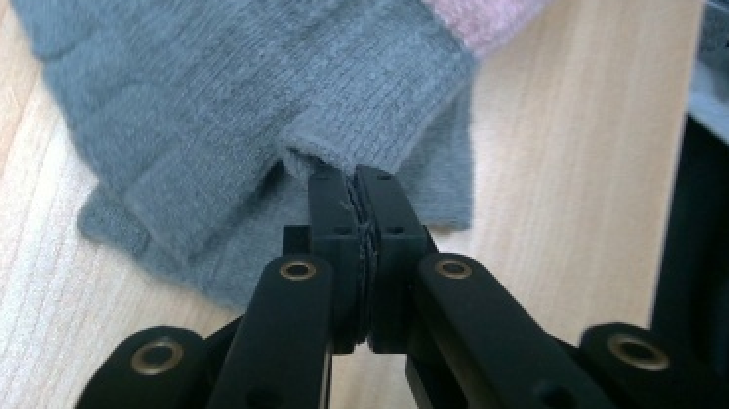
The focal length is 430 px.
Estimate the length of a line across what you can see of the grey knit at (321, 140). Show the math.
Real size ~ 12.7 cm
Edge pixels: (74, 140), (467, 140)
Apparent size = 467 - 74 = 393 px
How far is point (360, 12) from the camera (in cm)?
13.3
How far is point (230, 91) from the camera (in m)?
0.12
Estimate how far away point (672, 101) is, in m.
0.16
